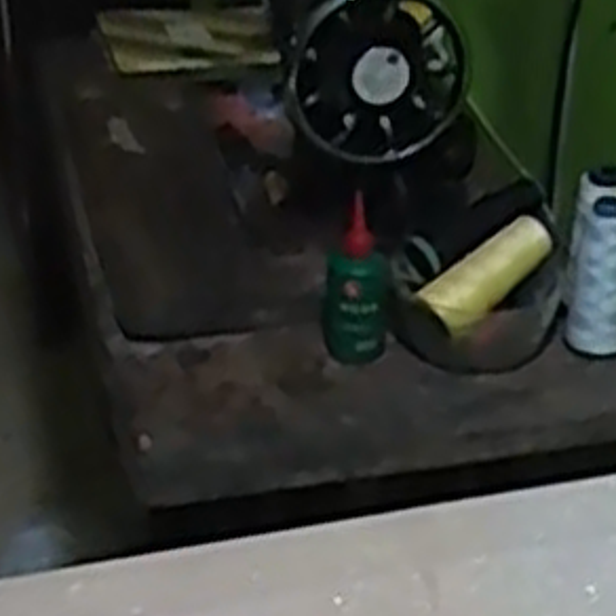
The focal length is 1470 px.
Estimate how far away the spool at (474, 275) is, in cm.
104.0
